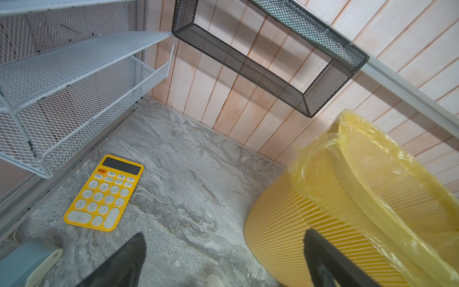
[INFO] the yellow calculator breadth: 9 cm
